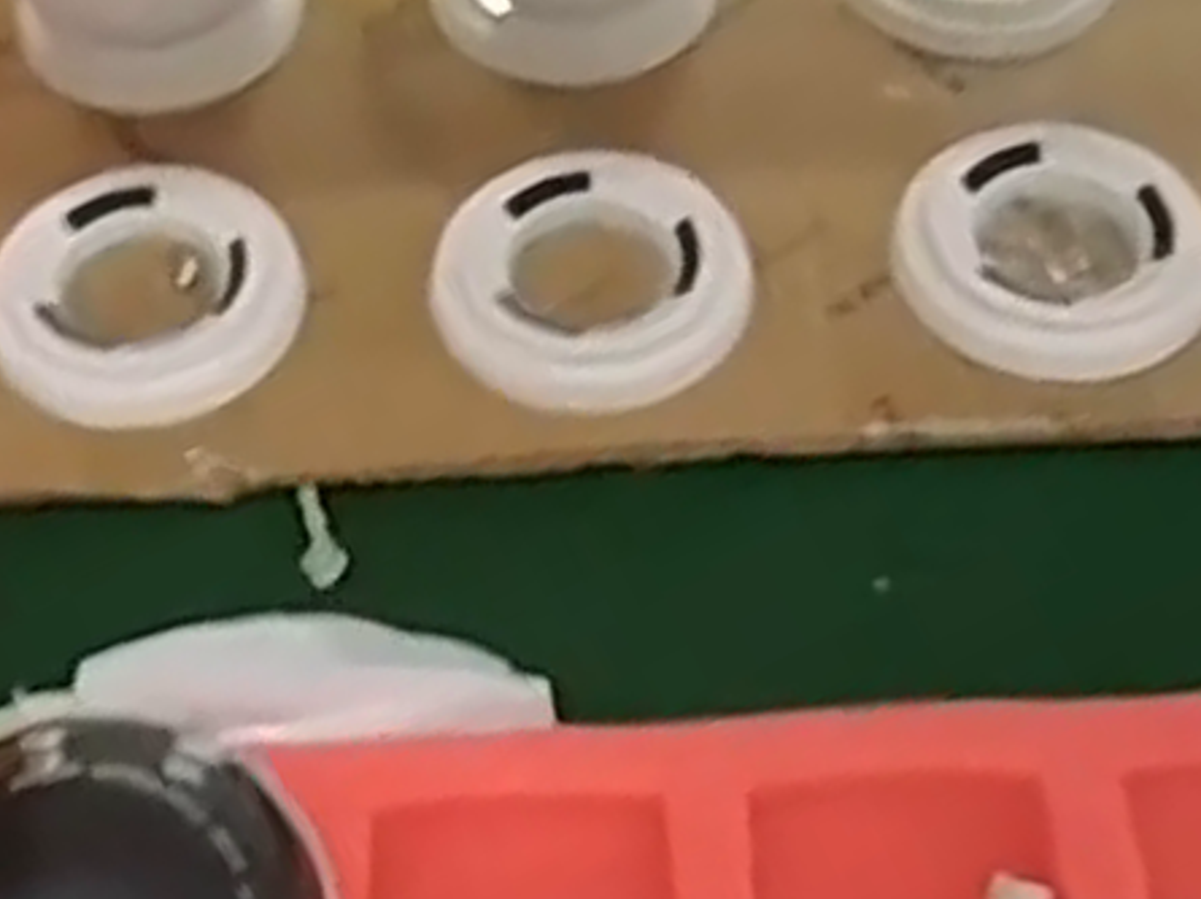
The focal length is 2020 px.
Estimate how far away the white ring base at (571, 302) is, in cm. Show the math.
Opposite edges: (427, 285), (756, 285)
True size ≈ 7.5 cm
Size in the image = 756 - 427 = 329 px
Distance = focal length * true size / size in the image = 2020 * 7.5 / 329 = 46.0 cm
